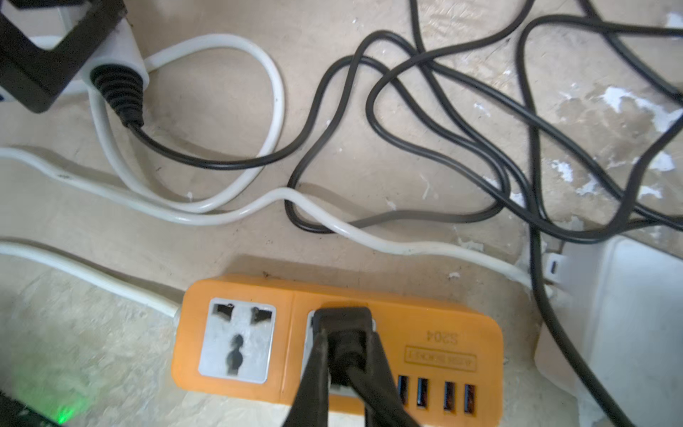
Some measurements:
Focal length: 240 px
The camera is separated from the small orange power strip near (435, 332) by 11.4 cm.
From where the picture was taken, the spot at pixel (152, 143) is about 13.7 cm away.
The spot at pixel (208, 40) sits 16.2 cm from the camera.
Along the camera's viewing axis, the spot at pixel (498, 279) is 14.7 cm out.
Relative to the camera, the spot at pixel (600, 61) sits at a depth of 16.7 cm.
